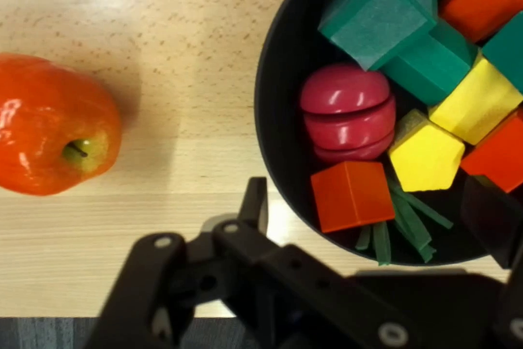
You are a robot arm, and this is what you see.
[INFO] required jaw opening for the orange-red cube located at (x=353, y=197): 4 cm
[INFO] Euclidean the red block located at (x=513, y=150)–the red-orange apple located at (x=53, y=125): 24 cm
